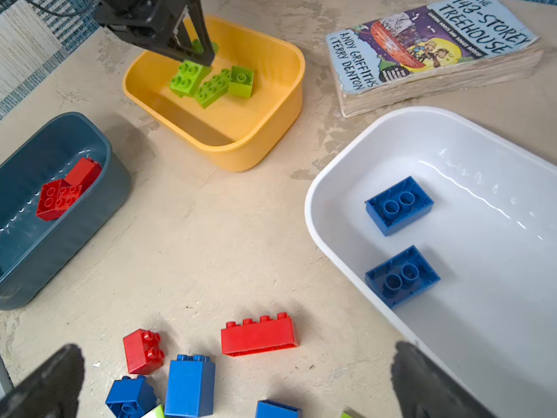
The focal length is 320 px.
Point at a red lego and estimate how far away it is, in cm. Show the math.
Location: (251, 337)
Endpoints: (221, 340), (293, 329)
Size in pixels = sqrt((293 - 221)^2 + (340 - 329)^2) = 73 px
Real size: about 6.6 cm
Depth = focal length * real size / size in pixels = 320 * 6.6 / 73 = 28.9 cm
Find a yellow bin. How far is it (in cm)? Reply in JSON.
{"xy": [203, 127], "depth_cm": 45.9}
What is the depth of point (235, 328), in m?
0.29
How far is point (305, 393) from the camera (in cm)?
27.6
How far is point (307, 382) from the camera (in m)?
0.28
